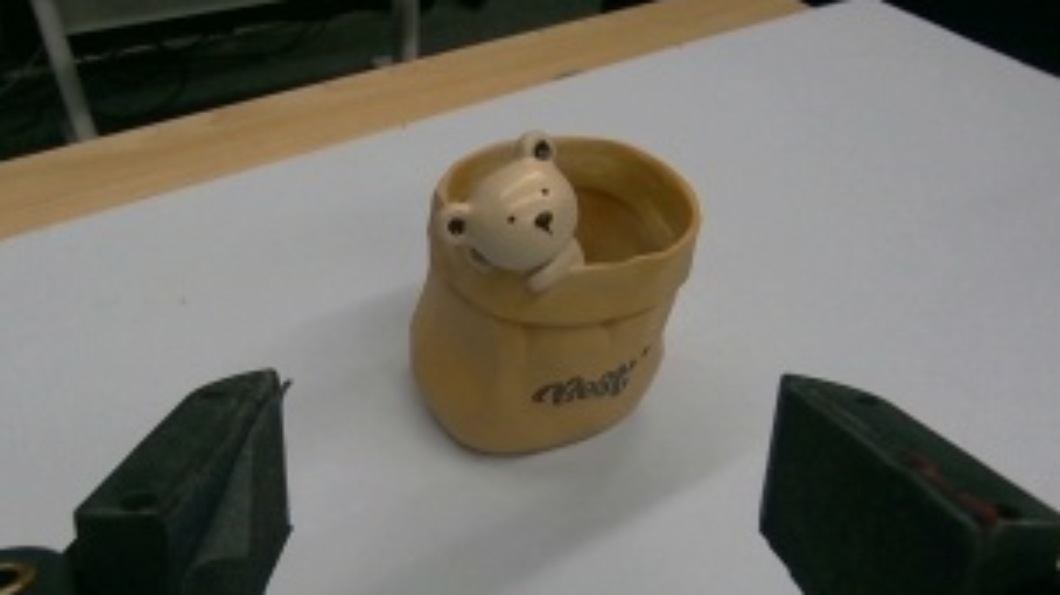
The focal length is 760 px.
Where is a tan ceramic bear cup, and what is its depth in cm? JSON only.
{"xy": [554, 292], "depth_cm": 20.2}
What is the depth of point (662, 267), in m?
0.211
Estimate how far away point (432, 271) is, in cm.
23.2
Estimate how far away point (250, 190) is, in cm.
35.1
